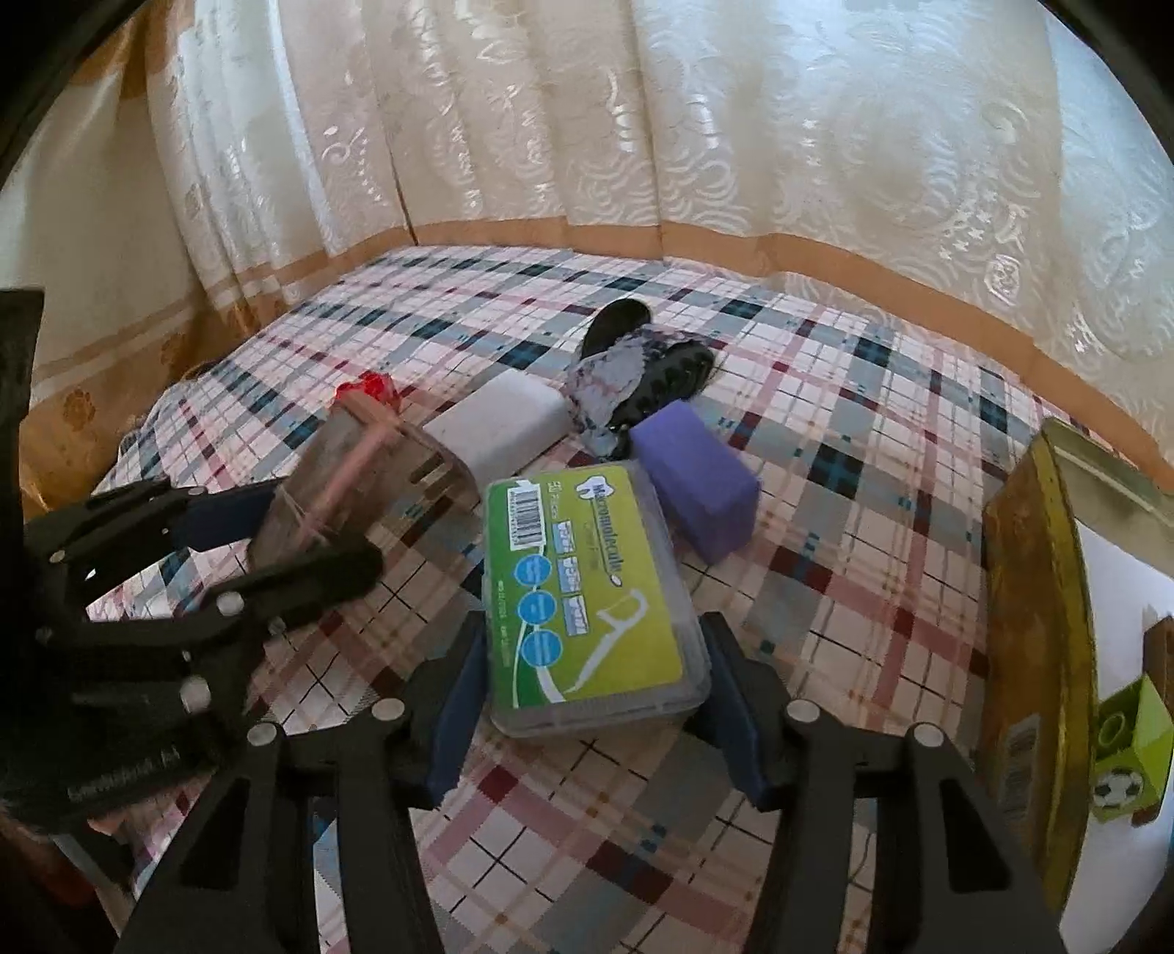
Which one's nearer, the plaid-covered tabletop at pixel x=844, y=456 or the green-labelled plastic case?
=> green-labelled plastic case
Does the green-labelled plastic case fit in 0.037 m of space side to side?
=> No
For this image, determine the depth of the purple block. Give it in metres. Digits only.
=> 0.120
